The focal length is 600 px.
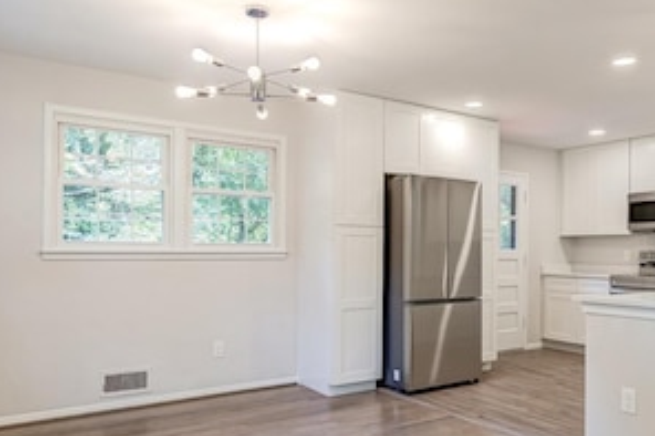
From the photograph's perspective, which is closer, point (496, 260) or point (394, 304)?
point (394, 304)

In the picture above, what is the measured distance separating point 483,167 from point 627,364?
10.1 ft

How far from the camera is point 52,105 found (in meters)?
4.56

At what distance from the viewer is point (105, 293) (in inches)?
183

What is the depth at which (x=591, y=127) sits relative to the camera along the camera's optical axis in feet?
19.5

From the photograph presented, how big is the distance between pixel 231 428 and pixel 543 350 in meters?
4.25

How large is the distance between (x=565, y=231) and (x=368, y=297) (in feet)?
11.2

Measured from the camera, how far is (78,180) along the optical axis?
15.2 feet

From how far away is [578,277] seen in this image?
6.66 m

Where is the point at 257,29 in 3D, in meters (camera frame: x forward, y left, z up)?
(3.71, 0.38, 1.09)

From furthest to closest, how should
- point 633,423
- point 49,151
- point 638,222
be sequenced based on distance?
point 638,222
point 49,151
point 633,423

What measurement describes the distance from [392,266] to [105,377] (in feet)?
7.71

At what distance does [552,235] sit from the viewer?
23.8ft

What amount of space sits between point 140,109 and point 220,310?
1.68m

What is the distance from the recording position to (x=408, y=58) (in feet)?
13.5

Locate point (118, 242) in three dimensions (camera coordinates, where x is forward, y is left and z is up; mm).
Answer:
(4728, 1512, -203)

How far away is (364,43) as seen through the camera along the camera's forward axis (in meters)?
3.85

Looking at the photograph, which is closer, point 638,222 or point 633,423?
point 633,423

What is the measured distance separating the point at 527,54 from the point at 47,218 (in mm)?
3474

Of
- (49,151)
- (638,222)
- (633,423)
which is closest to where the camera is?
(633,423)

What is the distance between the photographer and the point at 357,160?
507cm

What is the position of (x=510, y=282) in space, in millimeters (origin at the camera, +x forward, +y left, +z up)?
(6805, -2182, -771)

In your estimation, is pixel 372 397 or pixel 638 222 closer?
pixel 372 397
